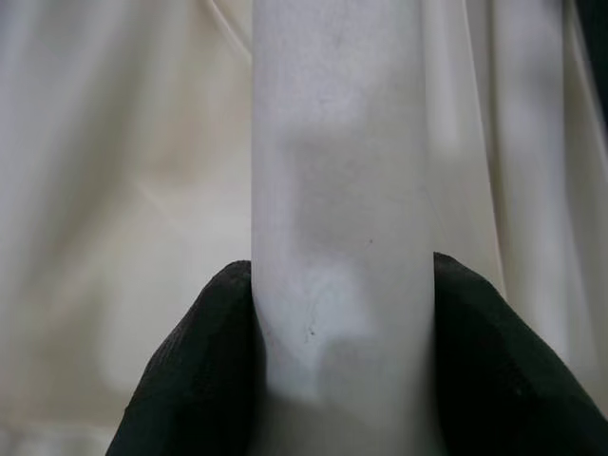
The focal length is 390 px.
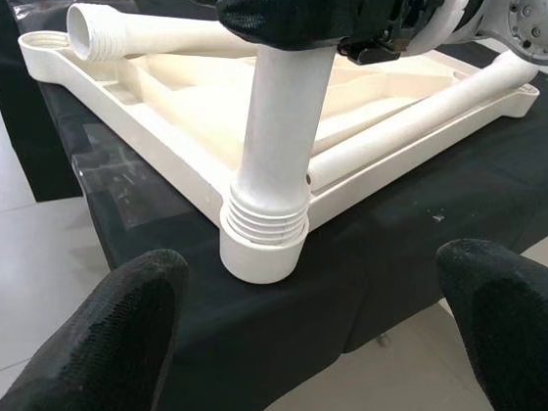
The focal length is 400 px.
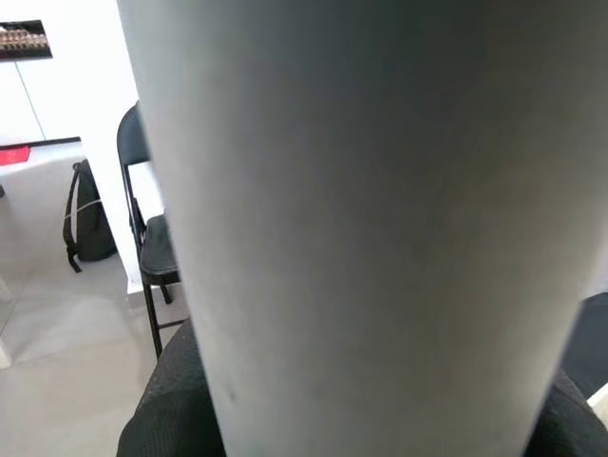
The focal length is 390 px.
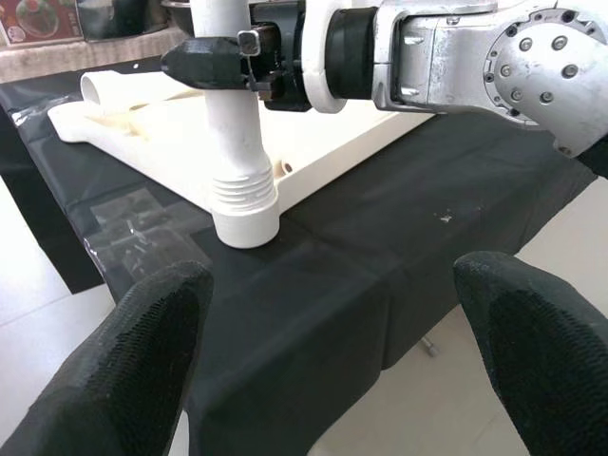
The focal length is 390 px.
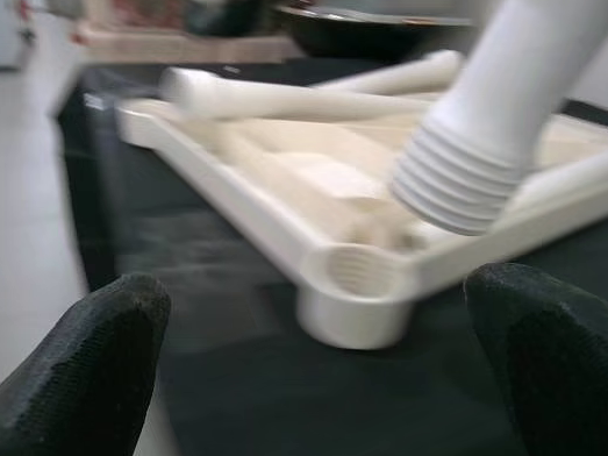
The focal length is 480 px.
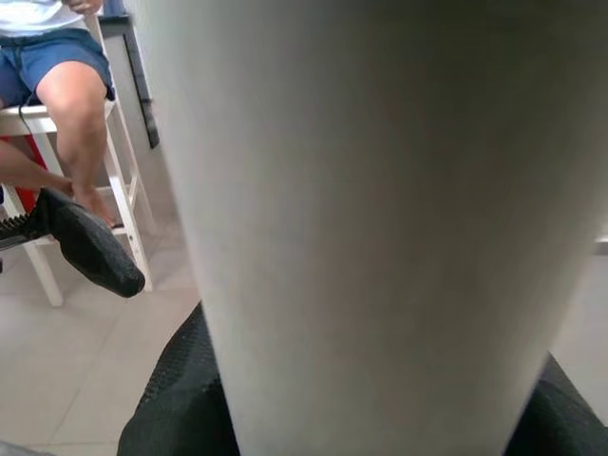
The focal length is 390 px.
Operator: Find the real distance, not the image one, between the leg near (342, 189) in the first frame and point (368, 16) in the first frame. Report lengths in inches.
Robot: 1.2 in
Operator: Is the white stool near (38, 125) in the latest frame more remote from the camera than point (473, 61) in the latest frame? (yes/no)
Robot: yes
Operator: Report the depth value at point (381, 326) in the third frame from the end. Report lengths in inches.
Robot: 11.0 in
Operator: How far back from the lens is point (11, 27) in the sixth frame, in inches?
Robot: 37.8 in
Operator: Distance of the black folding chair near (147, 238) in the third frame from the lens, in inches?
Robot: 37.1 in
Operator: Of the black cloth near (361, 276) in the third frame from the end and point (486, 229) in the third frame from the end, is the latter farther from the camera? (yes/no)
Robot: yes
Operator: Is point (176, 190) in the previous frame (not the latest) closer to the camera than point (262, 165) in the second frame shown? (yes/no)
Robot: no
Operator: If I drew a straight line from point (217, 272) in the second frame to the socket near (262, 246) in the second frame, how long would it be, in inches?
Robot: 1.4 in
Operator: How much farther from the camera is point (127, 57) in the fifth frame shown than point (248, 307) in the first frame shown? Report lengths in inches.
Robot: 42.0 in
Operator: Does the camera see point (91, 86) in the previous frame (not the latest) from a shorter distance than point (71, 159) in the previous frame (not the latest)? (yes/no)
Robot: yes
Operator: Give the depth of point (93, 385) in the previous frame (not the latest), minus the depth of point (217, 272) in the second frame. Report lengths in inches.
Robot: -7.2 in
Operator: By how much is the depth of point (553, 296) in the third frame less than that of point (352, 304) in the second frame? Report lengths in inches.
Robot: 9.1 in
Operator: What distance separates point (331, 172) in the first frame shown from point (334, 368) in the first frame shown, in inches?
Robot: 1.3 in
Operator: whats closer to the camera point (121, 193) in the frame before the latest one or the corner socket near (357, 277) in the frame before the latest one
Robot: the corner socket near (357, 277) in the frame before the latest one
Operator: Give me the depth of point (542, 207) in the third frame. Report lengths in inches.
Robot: 1.9 in
